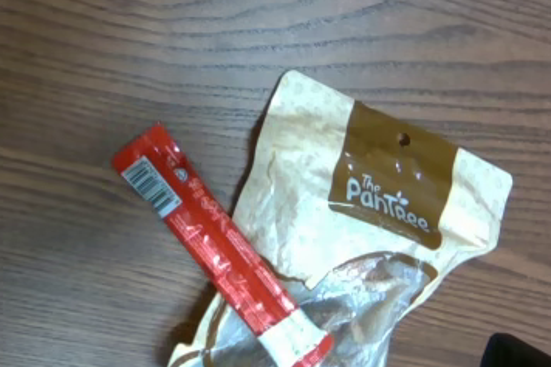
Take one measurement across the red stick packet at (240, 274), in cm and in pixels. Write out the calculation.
Real span ~ 15.9 cm
Edge pixels: (134, 142), (314, 366)
Apparent span = sqrt((314 - 134)**2 + (366 - 142)**2) = 287 px
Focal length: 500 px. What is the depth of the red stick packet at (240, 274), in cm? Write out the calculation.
Distance = focal length * real span / apparent span = 500 * 15.9 / 287 = 27.7 cm
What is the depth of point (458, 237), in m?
0.282
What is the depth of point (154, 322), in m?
0.299
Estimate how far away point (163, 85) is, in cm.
26.7
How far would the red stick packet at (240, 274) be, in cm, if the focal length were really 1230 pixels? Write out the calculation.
Distance = focal length * real span / apparent span = 1230 * 15.9 / 287 = 68.1 cm
